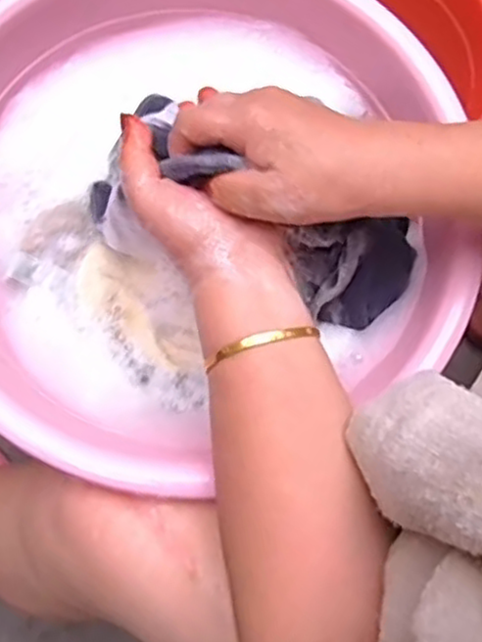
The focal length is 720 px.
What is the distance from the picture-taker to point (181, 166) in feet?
1.277

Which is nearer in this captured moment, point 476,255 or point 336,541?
point 336,541

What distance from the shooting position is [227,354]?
37.2 centimetres

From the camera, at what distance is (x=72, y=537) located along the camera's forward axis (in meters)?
0.415

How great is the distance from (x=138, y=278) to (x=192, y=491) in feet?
0.581

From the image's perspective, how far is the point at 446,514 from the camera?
24.5 cm

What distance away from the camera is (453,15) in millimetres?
855

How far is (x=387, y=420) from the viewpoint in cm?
32.9

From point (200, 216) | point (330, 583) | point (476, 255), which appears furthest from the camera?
point (476, 255)

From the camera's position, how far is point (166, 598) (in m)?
0.393

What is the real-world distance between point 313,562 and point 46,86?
0.372 meters

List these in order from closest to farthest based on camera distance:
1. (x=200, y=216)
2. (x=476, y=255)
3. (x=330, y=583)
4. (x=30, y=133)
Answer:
(x=330, y=583) < (x=200, y=216) < (x=476, y=255) < (x=30, y=133)

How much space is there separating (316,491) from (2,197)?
1.007 feet

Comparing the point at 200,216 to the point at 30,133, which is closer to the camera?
the point at 200,216

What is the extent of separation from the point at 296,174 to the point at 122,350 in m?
0.198

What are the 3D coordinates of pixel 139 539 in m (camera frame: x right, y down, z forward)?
(-0.054, 0.115, 0.397)

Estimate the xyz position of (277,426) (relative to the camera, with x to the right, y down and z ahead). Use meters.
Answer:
(0.017, 0.048, 0.344)

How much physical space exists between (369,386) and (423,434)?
0.519 feet

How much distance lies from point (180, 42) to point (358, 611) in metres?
0.398

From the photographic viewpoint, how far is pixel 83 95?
52.2cm

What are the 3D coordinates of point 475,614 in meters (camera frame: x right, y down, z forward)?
(0.068, 0.084, 0.217)

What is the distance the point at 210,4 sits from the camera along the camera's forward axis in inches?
19.57

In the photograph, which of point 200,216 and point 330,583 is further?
point 200,216
